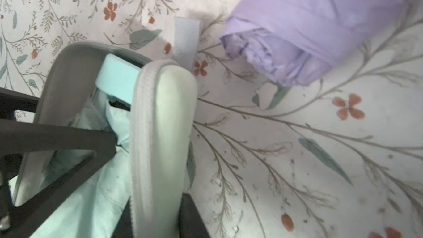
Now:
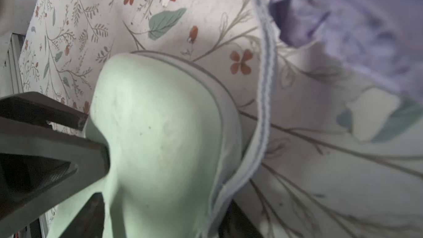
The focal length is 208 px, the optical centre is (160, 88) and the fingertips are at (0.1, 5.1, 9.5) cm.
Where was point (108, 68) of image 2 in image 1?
[110, 66]
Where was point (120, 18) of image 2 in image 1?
[101, 30]
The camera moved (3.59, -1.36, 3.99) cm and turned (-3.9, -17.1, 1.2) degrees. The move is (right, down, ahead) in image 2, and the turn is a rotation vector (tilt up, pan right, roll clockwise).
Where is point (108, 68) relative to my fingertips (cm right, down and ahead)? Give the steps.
Match in image 1: (110, 66)
Lens distortion: small
Without the rotation = (110, 66) rotated by (3.9, 17.1, -1.2) degrees = (172, 53)
Disparity in x = 172 − 108 = 64 px
Pixels from centre = 172 − 160 = 12 px
Depth = (focal length × move right − pixels from centre × move ahead) / disparity = (208 × 3.59 − 12 × 3.99) / 64 = (746.72 − 47.88) / 64 = 698.84 / 64 = 10.9 cm
Right of the camera = (x − centre x) × depth / focal length = (108 − 160) × 10.9 / 208 = -2.7 cm
Down from the camera = (y − centre y) × depth / focal length = (68 − 88) × 10.9 / 208 = -1.0 cm
From the fingertips = (right, down, depth) − fingertips = (-2.7, -1.0, 10.9) − (0.1, 5.1, 9.5) = (-2.8, -6.1, 1.4) cm
Is that point where the fingertips would close? no
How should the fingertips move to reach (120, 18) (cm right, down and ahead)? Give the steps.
Match in image 1: (101, 30)
Lens distortion: small
Without the rotation = (101, 30) rotated by (3.9, 17.1, -1.2) degrees = (163, 18)
Disparity in x = 163 − 120 = 43 px
Pixels from centre = 163 − 160 = 3 px
Depth = (focal length × move right − pixels from centre × move ahead) / disparity = (208 × 3.59 − 3 × 3.99) / 43 = (746.72 − 11.97) / 43 = 734.75 / 43 = 17.1 cm
Right of the camera ≈ -3.3 cm
Down from the camera ≈ -5.4 cm
From the fingertips = (right, down, depth) − fingertips = (-3.3, -5.4, 17.1) − (0.1, 5.1, 9.5) = (-3.4, -10.5, 7.6) cm
Is that point where the fingertips would close? no
